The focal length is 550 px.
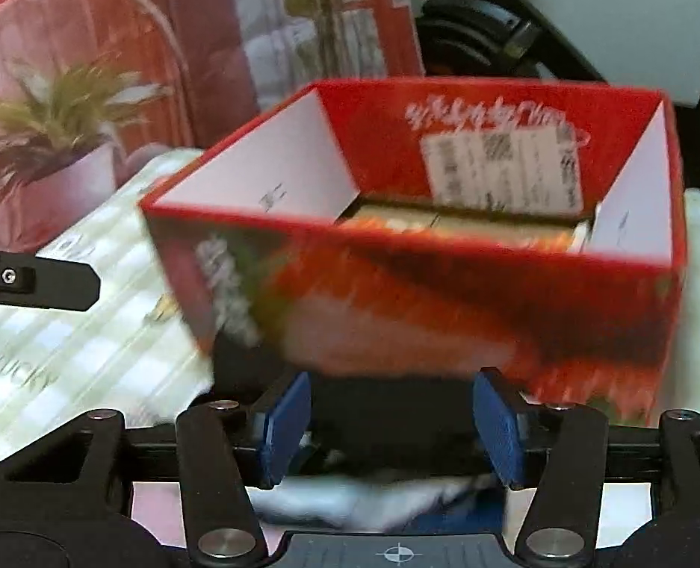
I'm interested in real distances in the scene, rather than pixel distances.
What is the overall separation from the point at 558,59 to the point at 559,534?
43.42 inches

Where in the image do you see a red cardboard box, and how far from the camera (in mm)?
(418, 310), 268 mm

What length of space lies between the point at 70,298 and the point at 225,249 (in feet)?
0.422

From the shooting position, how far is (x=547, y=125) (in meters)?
0.401

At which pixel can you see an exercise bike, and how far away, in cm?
[547, 36], 97.0 cm

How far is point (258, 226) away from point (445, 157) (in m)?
0.229

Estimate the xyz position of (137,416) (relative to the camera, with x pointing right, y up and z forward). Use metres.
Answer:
(-0.149, -0.093, 0.364)

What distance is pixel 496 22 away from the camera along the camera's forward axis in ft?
3.294

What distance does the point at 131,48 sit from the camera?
678 millimetres

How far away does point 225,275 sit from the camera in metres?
0.327

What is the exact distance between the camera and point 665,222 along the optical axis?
23.3 cm

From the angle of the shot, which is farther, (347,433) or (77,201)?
(77,201)

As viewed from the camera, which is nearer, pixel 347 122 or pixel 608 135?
pixel 608 135

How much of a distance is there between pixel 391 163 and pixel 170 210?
0.771 feet

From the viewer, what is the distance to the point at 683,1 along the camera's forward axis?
0.931 m

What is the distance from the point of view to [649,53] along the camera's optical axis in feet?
3.451

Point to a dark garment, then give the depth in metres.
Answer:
[388,413], 0.286 metres

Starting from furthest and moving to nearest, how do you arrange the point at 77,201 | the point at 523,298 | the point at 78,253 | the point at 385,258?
the point at 77,201
the point at 78,253
the point at 385,258
the point at 523,298

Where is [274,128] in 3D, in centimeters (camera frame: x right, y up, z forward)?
(-6.3, 12.6, 44.0)

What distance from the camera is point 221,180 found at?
39.0cm
